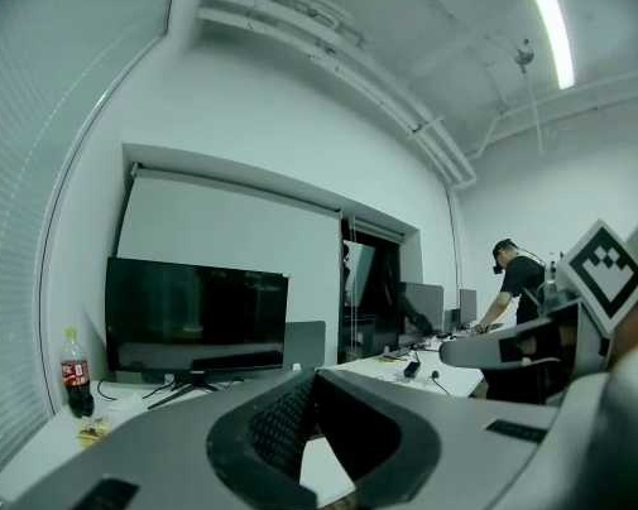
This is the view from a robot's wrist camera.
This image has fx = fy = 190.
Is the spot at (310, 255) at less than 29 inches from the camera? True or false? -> false
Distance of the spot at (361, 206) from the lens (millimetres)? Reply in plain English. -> From where the picture was taken, the spot at (361, 206) is about 1379 millimetres away.
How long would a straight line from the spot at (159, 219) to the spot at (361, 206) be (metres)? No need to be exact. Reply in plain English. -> The direct distance between the spot at (159, 219) and the spot at (361, 206) works out to 1.27 metres.
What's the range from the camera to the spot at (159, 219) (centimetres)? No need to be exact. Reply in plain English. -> From the viewpoint of this photo, the spot at (159, 219) is 79 centimetres away.
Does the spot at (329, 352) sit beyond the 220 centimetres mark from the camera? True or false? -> false
